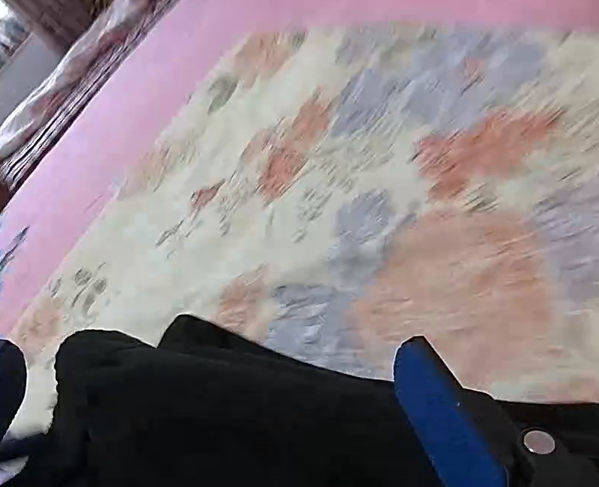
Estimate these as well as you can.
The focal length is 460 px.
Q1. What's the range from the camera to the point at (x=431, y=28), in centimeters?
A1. 39.5 cm

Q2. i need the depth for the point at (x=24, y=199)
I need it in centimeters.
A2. 138.5 cm

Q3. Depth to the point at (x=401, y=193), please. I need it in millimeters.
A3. 314 mm

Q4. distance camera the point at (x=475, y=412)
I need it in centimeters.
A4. 8.3 cm

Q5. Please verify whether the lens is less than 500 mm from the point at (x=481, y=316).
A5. yes

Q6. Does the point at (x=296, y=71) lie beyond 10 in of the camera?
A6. yes

